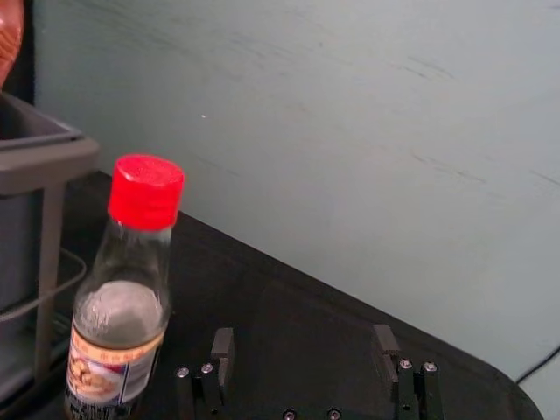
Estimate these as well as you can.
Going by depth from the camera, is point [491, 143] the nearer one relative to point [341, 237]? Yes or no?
Yes
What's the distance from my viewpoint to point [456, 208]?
The z-distance from the camera to point [456, 208] is 640mm.
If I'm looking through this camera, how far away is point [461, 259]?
Point [461, 259] lies at roughly 675mm from the camera.
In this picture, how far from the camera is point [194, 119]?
Seen from the camera, point [194, 119] lies at a depth of 721mm.
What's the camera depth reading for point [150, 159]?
The distance from the camera to point [150, 159] is 151mm.
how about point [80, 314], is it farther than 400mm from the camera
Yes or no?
No
